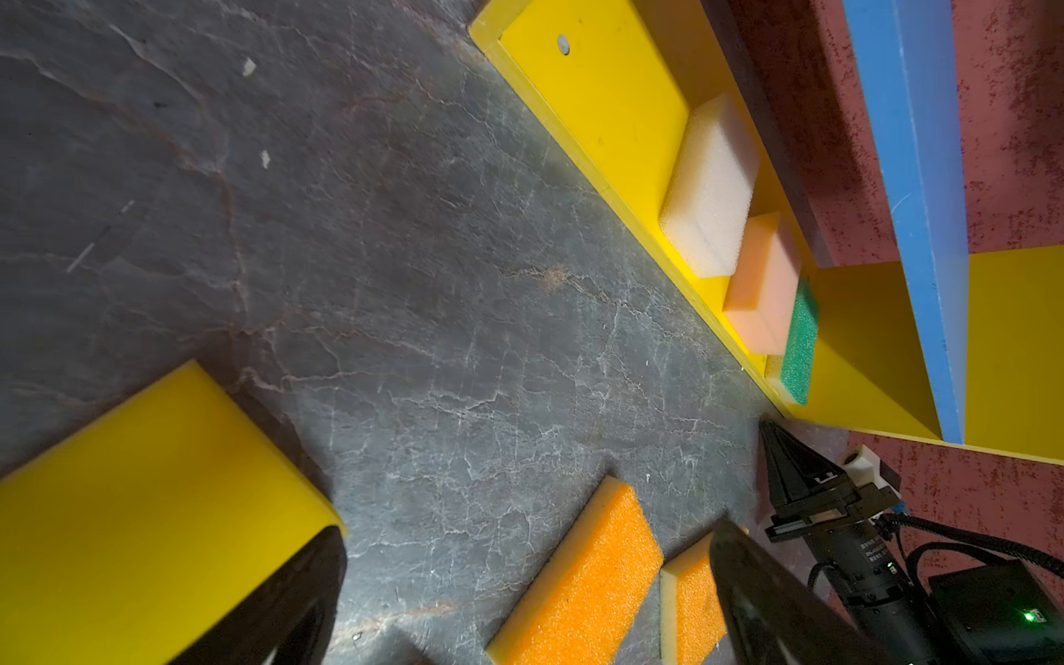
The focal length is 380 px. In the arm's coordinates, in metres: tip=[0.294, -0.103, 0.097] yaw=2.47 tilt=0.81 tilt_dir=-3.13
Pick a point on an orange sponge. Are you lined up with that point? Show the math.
Orange sponge: at (571, 619)
Spot straight below the gripper: (394, 458)
Gap right in the picture ≈ 0.088 m
Gap up in the picture ≈ -0.095 m
Picture right, in the arm's axes = (cos(yaw), sin(yaw)) = (cos(2.47), sin(2.47)) = (-0.783, 0.622)
Picture up, in the arm's axes = (-sin(yaw), cos(yaw)) = (-0.622, -0.783)
Move = gap right × picture right + gap up × picture up = 0.088 × (-0.783, 0.622) + (-0.095) × (-0.622, -0.783) = (-0.010, 0.129) m
Goal = tip + move = (0.294, -0.103) + (-0.010, 0.129) = (0.284, 0.026) m
Distance to move = √((-0.010)² + 0.129²) = 0.129 m
Lined up (within 0.02 m)? 0.129 ≥ 0.02, so no
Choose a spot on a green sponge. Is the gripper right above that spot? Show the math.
Green sponge: at (788, 370)
Spot straight below the gripper: (394, 458)
Gap right in the picture ≈ 0.391 m
Gap up in the picture ≈ 0.014 m
Picture right, in the arm's axes = (cos(yaw), sin(yaw)) = (cos(2.47), sin(2.47)) = (-0.783, 0.622)
Picture up, in the arm's axes = (-sin(yaw), cos(yaw)) = (-0.622, -0.783)
Move = gap right × picture right + gap up × picture up = 0.391 × (-0.783, 0.622) + 0.014 × (-0.622, -0.783) = (-0.315, 0.232) m
Goal = tip + move = (0.294, -0.103) + (-0.315, 0.232) = (-0.021, 0.129) m
Distance to move = √((-0.315)² + 0.232²) = 0.391 m
Lined up (within 0.02 m)? 0.391 ≥ 0.02, so no
